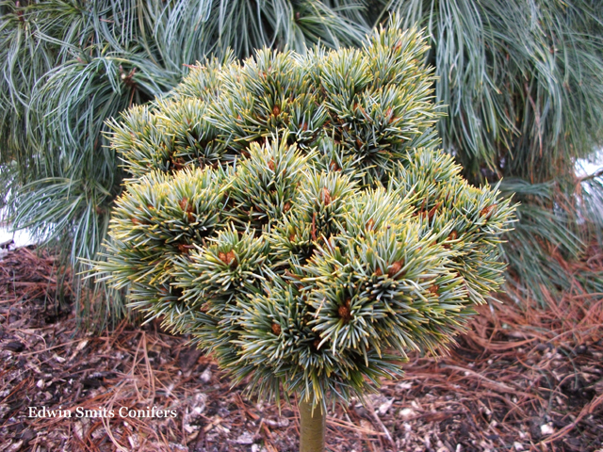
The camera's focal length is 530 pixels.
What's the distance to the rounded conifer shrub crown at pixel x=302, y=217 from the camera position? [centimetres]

43cm from the camera.

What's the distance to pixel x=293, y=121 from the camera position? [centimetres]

50cm from the camera.

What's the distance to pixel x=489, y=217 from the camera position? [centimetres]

48cm from the camera.

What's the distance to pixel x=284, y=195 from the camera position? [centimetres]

45cm from the camera.

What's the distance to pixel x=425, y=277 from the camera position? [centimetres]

39cm from the camera.

